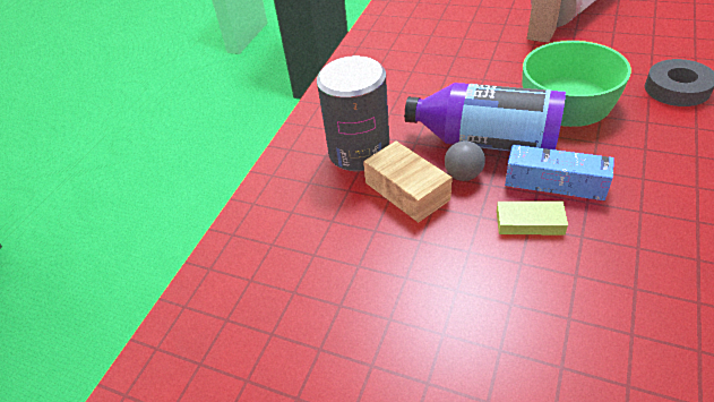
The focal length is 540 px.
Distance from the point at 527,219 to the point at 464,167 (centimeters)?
8.5 cm.
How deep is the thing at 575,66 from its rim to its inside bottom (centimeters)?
4.5 cm.
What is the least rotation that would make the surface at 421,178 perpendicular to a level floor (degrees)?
90 degrees.
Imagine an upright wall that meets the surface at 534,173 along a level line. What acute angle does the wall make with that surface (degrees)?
1 degree.
